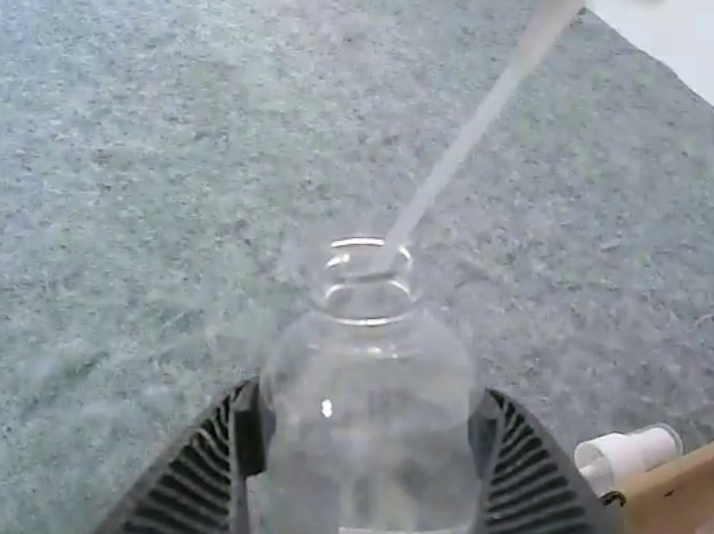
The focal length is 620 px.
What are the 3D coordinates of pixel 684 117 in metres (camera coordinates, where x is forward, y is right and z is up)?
(0.436, 0.237, 0.109)

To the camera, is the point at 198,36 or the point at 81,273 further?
the point at 198,36

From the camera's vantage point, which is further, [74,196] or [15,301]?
[74,196]

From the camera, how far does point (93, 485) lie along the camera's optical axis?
23.1cm

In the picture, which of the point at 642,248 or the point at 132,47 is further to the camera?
the point at 132,47

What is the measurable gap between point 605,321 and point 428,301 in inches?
3.65

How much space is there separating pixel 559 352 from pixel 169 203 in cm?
20.7

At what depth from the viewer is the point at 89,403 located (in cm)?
24.9

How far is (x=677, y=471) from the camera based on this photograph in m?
0.207

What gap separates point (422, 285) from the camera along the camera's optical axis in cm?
30.6

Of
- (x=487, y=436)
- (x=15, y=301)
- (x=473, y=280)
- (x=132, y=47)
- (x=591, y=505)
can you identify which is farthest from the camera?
(x=132, y=47)

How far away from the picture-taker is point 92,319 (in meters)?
0.272

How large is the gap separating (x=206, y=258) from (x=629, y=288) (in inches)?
8.67

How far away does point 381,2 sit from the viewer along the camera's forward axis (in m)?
0.474

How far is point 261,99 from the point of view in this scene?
38.0 cm

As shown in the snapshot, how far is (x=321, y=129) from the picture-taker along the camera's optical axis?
371 millimetres

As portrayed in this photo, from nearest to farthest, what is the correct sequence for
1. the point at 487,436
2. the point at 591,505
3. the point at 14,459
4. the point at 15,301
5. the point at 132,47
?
the point at 591,505 < the point at 487,436 < the point at 14,459 < the point at 15,301 < the point at 132,47

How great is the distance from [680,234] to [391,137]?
18.2 cm

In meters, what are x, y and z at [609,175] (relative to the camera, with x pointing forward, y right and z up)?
(0.382, 0.159, 0.058)

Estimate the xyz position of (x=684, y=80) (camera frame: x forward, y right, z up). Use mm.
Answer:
(466, 253, 145)

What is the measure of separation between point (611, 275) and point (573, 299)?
0.032 m

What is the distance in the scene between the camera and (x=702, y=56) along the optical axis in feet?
1.476

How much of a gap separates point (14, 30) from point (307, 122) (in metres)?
0.188
